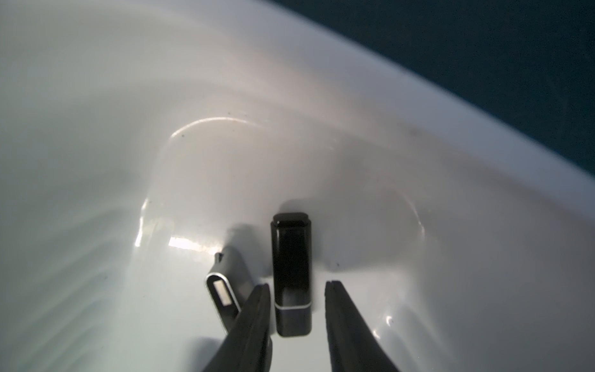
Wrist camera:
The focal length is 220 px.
[INFO] the pale drive at (x=224, y=287) or the spot at (x=337, y=229) in front: the pale drive at (x=224, y=287)
[INFO] the spot at (x=88, y=207) or the spot at (x=112, y=331) in front: the spot at (x=88, y=207)
[INFO] the black usb flash drive at (x=292, y=261) or the spot at (x=407, y=236) in front: the black usb flash drive at (x=292, y=261)
[INFO] true distance the spot at (x=407, y=236) to the black usb flash drive at (x=292, y=261): 60 mm
[INFO] camera depth of the spot at (x=294, y=233): 85 mm
[INFO] the spot at (x=511, y=85) camera depth: 98 mm
[INFO] d(the pale drive at (x=224, y=287), the spot at (x=294, y=233)): 34 mm
[INFO] the spot at (x=435, y=232) range from camera: 101 mm
